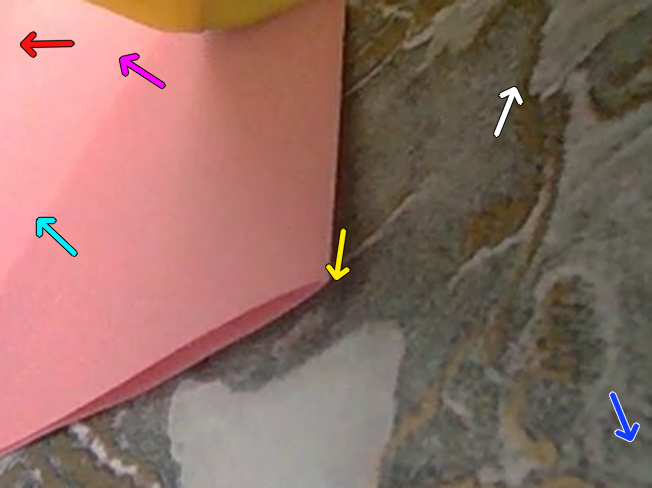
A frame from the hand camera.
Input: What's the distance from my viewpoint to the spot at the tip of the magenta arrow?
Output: ~10.5 cm
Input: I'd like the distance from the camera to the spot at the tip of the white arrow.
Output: ~6.5 cm
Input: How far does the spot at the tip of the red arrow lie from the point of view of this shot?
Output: ~12.8 cm
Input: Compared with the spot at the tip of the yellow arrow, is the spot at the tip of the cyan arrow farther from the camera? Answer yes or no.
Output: yes
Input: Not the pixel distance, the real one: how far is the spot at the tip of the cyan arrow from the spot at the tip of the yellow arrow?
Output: ~4.7 cm
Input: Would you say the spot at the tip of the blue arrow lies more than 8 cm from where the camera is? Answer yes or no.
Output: no
